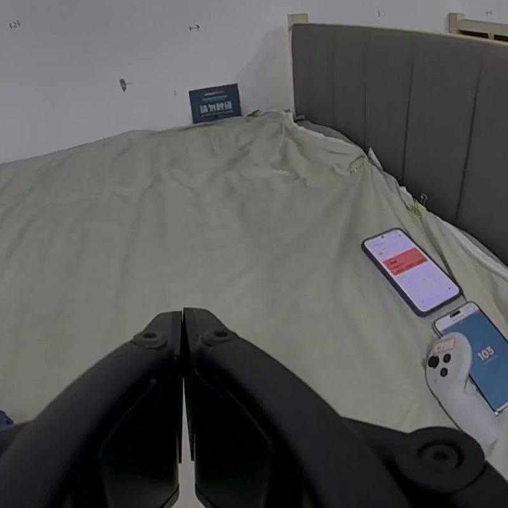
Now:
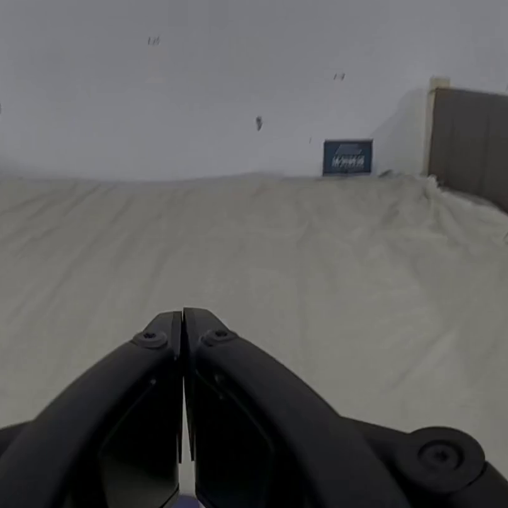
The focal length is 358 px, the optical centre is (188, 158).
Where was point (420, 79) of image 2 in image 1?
[279, 18]
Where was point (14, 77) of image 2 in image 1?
out of view
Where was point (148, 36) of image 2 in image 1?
[9, 22]
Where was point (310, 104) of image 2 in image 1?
[170, 59]
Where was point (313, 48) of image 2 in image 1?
[164, 5]
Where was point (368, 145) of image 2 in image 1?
[233, 88]
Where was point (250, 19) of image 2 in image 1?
out of view
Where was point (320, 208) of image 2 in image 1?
[174, 158]
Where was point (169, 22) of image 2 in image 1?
[25, 5]
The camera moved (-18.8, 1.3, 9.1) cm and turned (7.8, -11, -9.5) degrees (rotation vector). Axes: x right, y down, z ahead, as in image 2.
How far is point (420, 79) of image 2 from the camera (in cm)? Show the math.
In image 1: (279, 18)
Lens distortion: too large to triangulate
Depth by eye ≈ 103.9 cm
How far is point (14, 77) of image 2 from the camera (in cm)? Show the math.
In image 1: out of view, so can't triangulate
Depth by eye ≈ 121.2 cm
